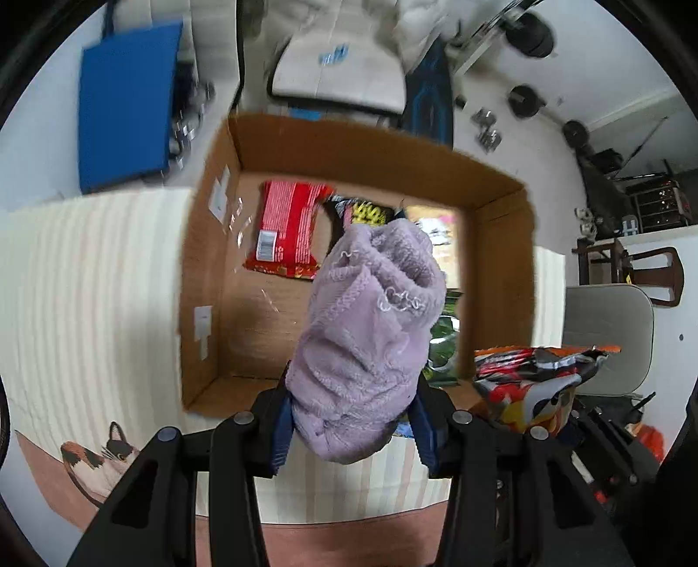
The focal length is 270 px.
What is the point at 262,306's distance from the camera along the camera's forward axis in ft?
0.95

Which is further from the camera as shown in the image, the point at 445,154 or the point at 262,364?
the point at 262,364

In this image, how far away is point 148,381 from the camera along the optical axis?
0.26 metres

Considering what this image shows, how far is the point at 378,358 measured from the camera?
0.08 metres

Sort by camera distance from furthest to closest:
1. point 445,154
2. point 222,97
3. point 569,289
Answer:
point 569,289, point 222,97, point 445,154

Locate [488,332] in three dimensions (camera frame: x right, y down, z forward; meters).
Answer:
(0.188, 0.047, 0.324)

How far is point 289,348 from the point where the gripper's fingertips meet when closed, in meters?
0.18

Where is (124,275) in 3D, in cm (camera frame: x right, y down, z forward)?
(-28.7, -2.7, 25.2)

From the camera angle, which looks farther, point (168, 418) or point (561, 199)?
point (561, 199)

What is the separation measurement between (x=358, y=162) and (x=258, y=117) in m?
0.12

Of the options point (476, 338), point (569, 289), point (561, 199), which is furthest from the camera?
point (561, 199)

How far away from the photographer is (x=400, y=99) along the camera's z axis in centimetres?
66.8

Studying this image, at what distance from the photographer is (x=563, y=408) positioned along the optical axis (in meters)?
0.10

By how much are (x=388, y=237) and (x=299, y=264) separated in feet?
0.70

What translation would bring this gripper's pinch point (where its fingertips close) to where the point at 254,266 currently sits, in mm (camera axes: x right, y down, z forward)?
(-104, -69, 153)

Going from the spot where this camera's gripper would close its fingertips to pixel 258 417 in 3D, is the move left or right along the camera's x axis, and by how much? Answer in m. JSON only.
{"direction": "left", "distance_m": 0.029}

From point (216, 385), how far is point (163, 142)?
593 millimetres

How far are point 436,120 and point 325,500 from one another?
143.3 cm

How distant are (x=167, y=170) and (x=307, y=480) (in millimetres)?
724

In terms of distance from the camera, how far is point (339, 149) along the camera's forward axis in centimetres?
24.2

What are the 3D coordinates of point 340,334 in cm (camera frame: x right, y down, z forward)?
(-0.3, 1.1, 7.9)

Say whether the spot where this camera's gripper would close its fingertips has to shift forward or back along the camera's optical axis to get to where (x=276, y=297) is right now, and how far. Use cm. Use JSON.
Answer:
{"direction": "forward", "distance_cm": 16.3}

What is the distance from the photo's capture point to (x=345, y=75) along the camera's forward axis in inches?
24.62

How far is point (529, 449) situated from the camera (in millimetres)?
56

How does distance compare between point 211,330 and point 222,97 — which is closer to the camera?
point 211,330

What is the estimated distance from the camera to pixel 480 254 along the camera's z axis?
0.35 metres

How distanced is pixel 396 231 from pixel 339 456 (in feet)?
0.28
